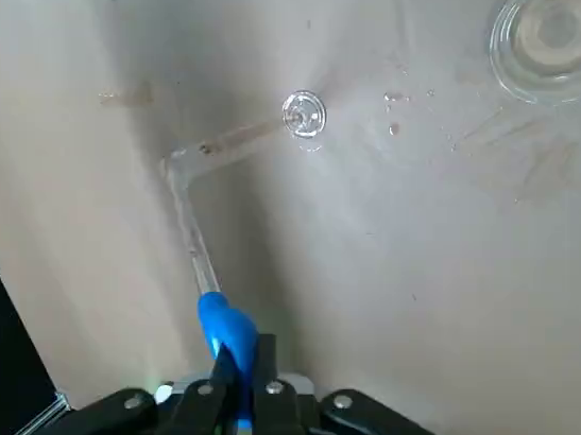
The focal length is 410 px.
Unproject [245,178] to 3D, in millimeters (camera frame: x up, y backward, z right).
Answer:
(59, -618, -68)

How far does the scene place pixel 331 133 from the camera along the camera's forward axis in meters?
0.52

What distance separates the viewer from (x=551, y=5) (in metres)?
0.37

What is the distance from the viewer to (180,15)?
21.96 inches

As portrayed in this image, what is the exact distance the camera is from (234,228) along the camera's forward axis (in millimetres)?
671

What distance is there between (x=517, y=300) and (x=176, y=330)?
650 millimetres

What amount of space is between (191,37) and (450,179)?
0.39 metres

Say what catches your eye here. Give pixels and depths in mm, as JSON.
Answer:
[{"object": "pipette", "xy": [210, 302], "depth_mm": 149}]

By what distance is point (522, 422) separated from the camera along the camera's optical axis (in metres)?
0.56

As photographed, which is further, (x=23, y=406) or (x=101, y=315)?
(x=23, y=406)

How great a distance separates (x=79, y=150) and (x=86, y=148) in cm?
2.5

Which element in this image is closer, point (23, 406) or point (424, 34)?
point (424, 34)

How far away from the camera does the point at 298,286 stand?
0.65m

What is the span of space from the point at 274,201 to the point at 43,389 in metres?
1.27

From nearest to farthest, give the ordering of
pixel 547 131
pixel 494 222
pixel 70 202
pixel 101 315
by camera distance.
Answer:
pixel 547 131, pixel 494 222, pixel 70 202, pixel 101 315

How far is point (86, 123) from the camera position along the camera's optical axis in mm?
744

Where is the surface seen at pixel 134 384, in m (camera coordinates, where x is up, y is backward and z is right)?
(-0.441, -1.073, -0.412)

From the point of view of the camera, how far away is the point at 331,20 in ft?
1.53
